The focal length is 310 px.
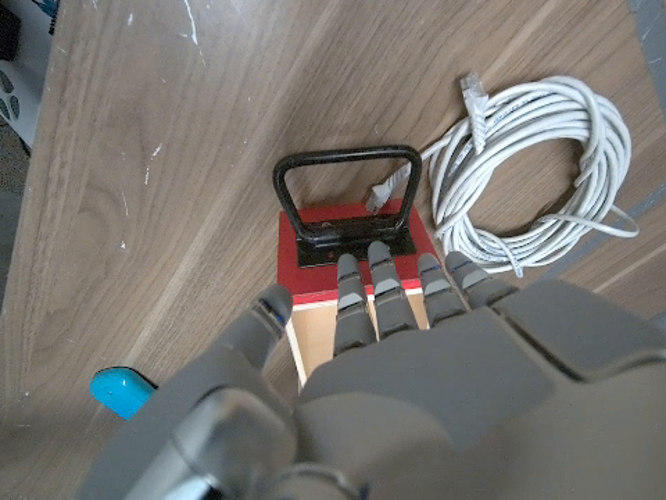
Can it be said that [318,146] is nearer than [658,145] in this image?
Yes

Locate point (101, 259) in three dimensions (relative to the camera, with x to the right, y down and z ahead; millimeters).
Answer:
(-192, 7, 276)

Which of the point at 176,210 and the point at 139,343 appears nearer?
the point at 176,210

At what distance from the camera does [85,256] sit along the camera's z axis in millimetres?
272

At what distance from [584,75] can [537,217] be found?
0.121 metres

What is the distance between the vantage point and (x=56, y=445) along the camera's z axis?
470 mm

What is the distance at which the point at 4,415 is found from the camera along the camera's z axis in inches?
16.06

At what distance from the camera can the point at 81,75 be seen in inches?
7.64

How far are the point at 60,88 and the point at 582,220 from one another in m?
0.387

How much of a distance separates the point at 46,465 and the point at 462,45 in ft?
2.453

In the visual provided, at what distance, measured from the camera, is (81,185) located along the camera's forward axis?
23.5 centimetres

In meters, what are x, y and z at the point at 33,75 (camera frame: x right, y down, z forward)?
(-0.601, -0.323, 0.689)

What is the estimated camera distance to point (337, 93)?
0.210 metres

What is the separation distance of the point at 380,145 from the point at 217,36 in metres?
0.120

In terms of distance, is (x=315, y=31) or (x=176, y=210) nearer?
(x=315, y=31)

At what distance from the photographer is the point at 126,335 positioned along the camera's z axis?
0.338 meters

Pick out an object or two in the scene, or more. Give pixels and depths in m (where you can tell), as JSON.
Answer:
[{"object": "coiled USB cable", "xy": [530, 170]}, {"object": "black loop handle", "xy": [343, 195], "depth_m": 0.258}]

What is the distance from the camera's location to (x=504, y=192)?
0.893ft
